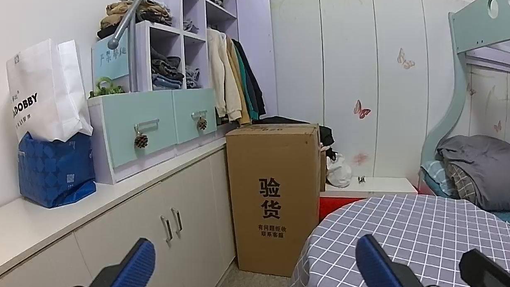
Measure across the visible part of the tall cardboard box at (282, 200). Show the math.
Real span ≈ 45.3 cm
Edge pixels: (231, 202), (318, 199)
Span in the image = √((318 - 231)² + (202 - 199)²) = 87 px
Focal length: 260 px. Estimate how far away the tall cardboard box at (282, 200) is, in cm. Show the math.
Distance = focal length × real span / span in the image = 260 × 45.3 / 87 = 135.4 cm
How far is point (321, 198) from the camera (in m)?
1.593
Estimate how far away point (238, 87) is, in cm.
140.9
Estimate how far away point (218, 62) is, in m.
1.323
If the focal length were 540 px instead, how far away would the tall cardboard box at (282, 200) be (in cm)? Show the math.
Distance = focal length × real span / span in the image = 540 × 45.3 / 87 = 281.2 cm
